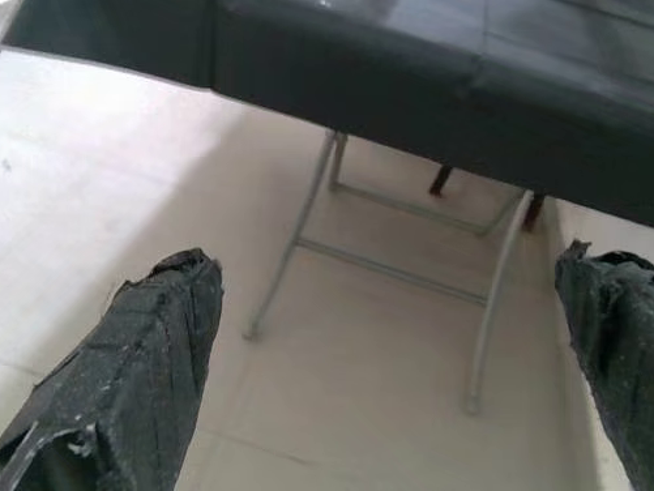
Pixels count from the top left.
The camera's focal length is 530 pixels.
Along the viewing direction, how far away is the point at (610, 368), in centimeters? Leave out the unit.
8.4
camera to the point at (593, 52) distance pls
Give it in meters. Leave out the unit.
0.516
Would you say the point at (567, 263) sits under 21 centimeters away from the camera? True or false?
True.
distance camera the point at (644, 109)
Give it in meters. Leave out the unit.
0.448
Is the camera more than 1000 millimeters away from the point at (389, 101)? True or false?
False.
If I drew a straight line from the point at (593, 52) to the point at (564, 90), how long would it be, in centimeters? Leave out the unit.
10.6
